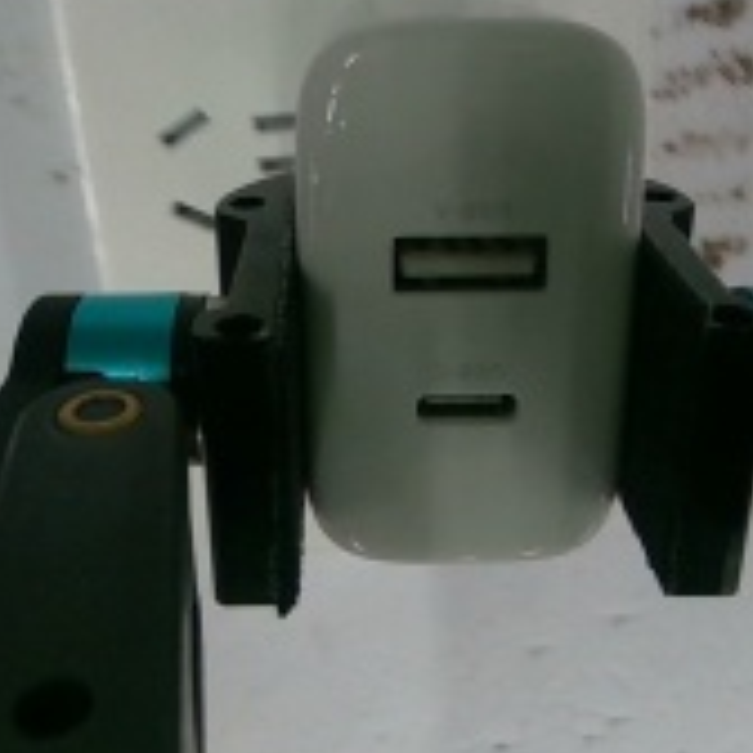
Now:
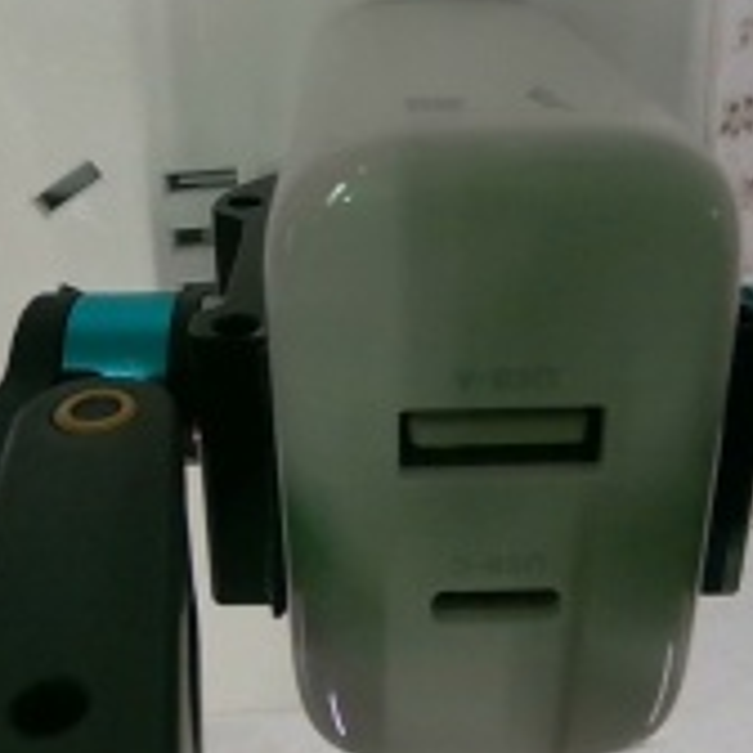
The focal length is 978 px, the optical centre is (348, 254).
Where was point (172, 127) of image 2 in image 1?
[256, 86]
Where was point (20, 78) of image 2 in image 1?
[151, 50]
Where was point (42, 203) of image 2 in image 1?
[163, 141]
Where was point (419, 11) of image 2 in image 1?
out of view
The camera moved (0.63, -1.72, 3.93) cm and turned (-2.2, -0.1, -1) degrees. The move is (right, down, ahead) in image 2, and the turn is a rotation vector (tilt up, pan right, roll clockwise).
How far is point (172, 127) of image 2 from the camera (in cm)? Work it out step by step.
Match in image 1: (256, 86)
Lens distortion: small
Corrected for the turn = (256, 86) rotated by (2.2, 0.1, 1) degrees = (260, 46)
Disparity in x = 260 - 172 = 88 px
Pixels from centre = 260 - 348 = -88 px
Depth = (focal length * move right - pixels from centre * move ahead) / disparity = (978 * 0.63 - (-88) * 3.93) / 88 = (616.14 - (-345.84)) / 88 = 961.98 / 88 = 10.9 cm
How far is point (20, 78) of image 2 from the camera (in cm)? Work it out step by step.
Match in image 1: (151, 50)
Lens distortion: small
Corrected for the turn = (151, 50) rotated by (2.2, 0.1, 1) degrees = (155, 7)
Disparity in x = 155 - 20 = 135 px
Pixels from centre = 155 - 348 = -193 px
Depth = (focal length * move right - pixels from centre * move ahead) / disparity = (978 * 0.63 - (-193) * 3.93) / 135 = (616.14 - (-758.49)) / 135 = 1374.63 / 135 = 10.2 cm
